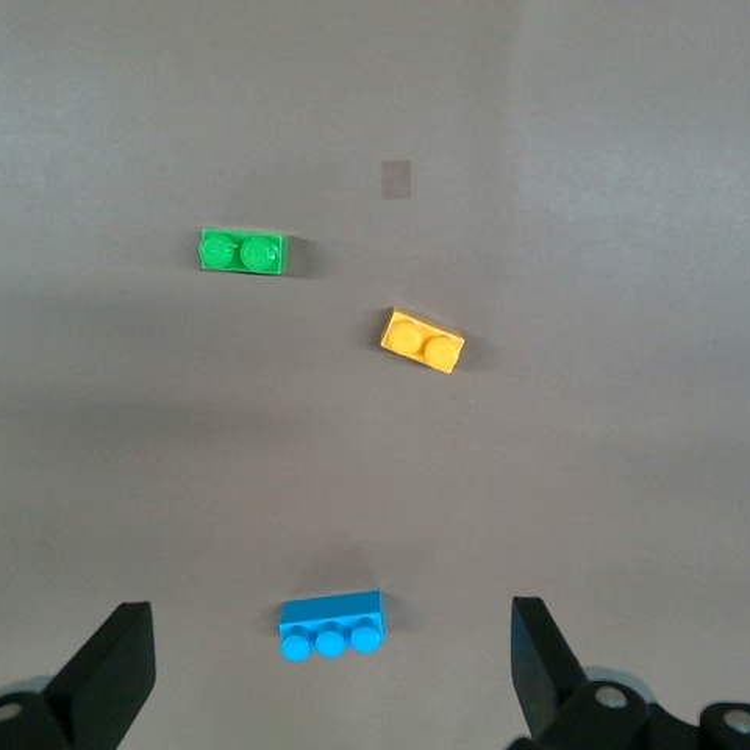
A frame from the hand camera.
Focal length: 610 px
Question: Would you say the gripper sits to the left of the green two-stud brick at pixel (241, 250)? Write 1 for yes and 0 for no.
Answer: 0

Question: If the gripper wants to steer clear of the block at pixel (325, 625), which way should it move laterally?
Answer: right

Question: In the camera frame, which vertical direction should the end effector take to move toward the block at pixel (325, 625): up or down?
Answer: down

